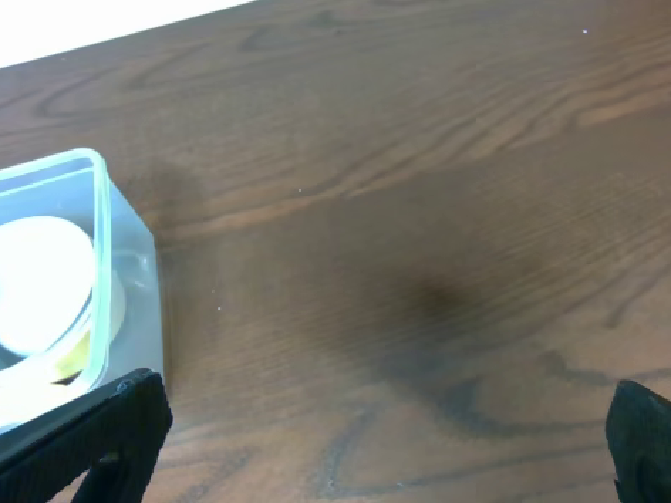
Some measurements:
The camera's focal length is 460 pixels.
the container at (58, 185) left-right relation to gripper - left
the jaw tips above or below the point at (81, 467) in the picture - above
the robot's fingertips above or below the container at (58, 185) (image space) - below
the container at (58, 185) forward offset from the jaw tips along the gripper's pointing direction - 24 centimeters
